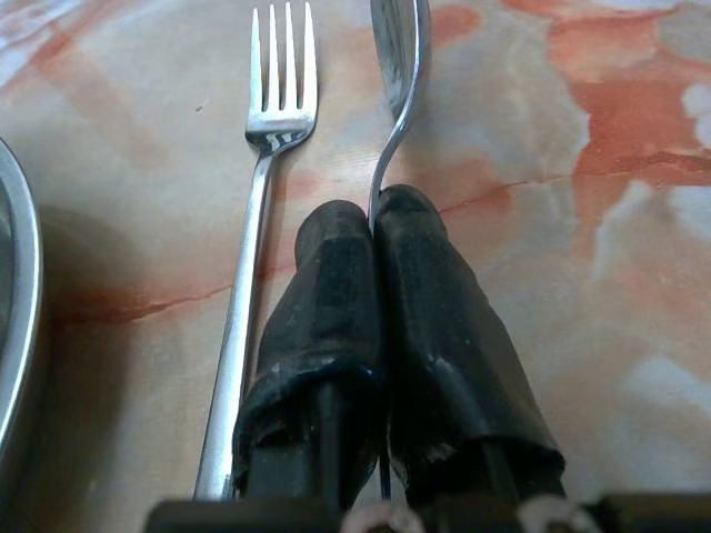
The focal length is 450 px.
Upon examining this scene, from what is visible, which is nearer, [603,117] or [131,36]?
[603,117]

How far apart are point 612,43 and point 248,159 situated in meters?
0.139

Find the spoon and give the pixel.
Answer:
(399,67)

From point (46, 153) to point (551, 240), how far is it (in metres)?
0.185

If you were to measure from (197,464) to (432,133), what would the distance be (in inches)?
4.77

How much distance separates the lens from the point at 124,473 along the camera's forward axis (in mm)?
105

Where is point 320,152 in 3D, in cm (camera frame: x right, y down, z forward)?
(-1.2, -3.8, 14.9)

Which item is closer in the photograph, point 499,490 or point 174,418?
point 499,490

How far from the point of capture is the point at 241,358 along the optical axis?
0.113 meters

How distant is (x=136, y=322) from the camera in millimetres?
126

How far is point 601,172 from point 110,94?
0.189 metres

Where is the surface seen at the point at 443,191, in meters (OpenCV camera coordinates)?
(0.028, -0.023, 0.139)

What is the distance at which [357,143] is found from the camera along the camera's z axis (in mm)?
149

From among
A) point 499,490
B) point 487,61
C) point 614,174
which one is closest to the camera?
point 499,490

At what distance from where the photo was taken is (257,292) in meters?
0.126

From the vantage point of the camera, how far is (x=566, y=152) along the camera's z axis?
0.140 m

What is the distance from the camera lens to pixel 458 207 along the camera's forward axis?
135 millimetres

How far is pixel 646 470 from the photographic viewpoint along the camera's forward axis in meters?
0.096
